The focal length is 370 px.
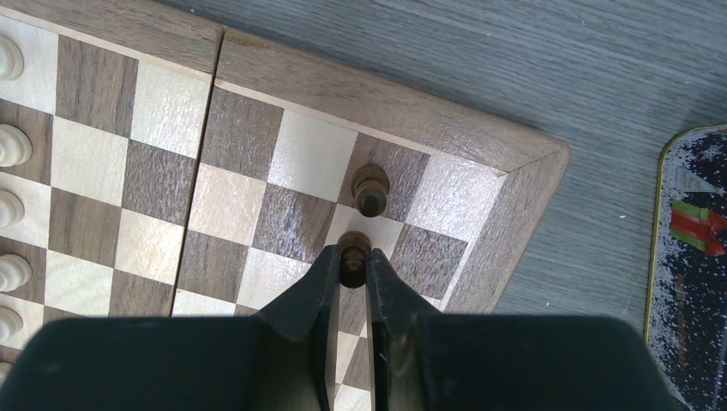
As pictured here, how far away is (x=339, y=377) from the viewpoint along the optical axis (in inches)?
7.31

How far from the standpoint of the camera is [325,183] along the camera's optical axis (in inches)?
6.00

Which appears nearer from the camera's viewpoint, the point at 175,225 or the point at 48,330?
the point at 48,330

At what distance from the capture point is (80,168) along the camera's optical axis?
0.151 metres

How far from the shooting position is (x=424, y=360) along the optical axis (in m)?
0.034

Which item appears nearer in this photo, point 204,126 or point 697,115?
point 204,126

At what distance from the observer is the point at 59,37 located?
5.31 inches

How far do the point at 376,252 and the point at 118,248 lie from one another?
0.116 meters

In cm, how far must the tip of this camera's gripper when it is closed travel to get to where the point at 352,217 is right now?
1.7

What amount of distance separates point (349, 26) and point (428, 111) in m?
0.052

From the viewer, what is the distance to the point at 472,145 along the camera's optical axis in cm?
14.7

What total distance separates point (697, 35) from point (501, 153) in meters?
0.101

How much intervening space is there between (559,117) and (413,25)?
0.255 feet

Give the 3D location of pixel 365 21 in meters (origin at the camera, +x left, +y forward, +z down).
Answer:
(-0.003, 0.155, -0.079)

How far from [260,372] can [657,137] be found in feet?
0.672

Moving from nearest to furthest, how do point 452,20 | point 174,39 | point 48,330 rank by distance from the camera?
point 48,330 < point 174,39 < point 452,20

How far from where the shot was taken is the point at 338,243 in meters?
0.155

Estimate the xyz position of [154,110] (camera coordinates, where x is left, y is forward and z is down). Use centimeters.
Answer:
(7.9, 14.3, -3.9)

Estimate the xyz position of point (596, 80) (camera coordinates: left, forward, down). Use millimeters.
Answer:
(-105, 162, -57)

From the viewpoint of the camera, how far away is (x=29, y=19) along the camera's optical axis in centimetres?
13.3

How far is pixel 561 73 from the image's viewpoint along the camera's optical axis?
0.161 m

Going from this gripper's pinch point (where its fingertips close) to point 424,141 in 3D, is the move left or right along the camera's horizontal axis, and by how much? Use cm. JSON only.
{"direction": "right", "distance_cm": 2.9}

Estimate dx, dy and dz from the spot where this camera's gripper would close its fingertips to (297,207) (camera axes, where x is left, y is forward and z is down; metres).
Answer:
(0.023, 0.006, -0.019)

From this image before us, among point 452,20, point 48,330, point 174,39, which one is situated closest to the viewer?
point 48,330

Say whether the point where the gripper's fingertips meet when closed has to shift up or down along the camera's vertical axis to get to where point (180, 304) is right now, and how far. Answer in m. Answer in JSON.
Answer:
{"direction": "down", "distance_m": 0.026}

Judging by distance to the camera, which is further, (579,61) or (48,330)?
(579,61)

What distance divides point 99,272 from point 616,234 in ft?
0.818
